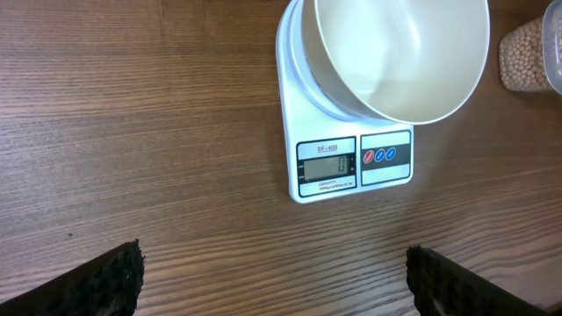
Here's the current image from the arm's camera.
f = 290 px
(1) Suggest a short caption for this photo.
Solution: White bowl on a digital kitchen scale
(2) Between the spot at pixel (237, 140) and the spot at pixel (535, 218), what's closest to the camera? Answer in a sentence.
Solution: That would be the spot at pixel (237, 140).
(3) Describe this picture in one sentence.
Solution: A white bowl sits tilted on a white digital scale on a brown wooden table, with a clear container of small tan pieces partly in view at the top right and dark gripper fingers at the bottom corners.
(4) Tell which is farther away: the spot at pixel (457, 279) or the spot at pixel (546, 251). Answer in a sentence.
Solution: The spot at pixel (546, 251) sits farther back.
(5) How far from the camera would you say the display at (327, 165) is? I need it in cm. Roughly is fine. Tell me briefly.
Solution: 29 cm.
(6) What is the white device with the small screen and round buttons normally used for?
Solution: Weighing things
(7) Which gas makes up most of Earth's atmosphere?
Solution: Nitrogen
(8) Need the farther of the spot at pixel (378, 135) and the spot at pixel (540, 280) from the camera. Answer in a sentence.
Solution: I'd go with the spot at pixel (540, 280).
